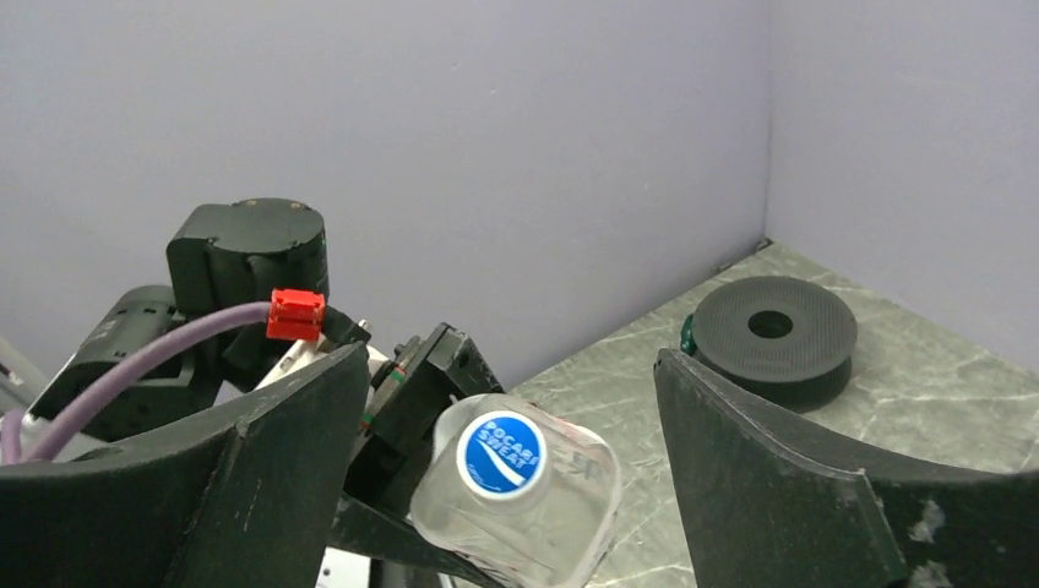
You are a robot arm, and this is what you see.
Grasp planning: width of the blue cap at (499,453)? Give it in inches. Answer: Approximately 1.1 inches.
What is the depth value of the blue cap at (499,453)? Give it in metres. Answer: That's 0.170 metres.
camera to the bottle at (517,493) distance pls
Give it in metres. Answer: It's about 0.165 metres away.
